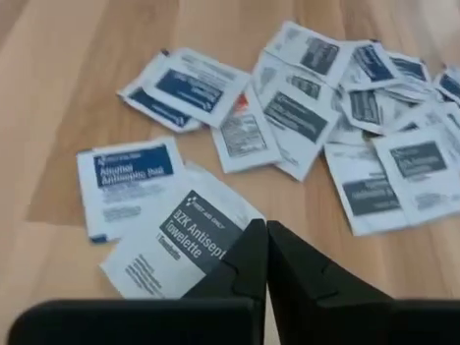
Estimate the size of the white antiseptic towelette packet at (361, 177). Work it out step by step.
Real span ~ 5.4 cm
Endpoints: (349, 145), (381, 231)
Span in pixels = sqrt((381 - 349)**2 + (231 - 145)**2) = 92 px
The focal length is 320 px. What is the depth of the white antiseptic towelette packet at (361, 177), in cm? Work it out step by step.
Distance = focal length * real span / span in pixels = 320 * 5.4 / 92 = 18.8 cm
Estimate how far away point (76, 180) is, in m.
0.152
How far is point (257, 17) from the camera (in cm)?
24.0
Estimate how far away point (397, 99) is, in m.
0.223
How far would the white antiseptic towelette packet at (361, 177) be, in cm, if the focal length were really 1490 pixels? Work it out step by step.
Distance = focal length * real span / span in pixels = 1490 * 5.4 / 92 = 87.5 cm
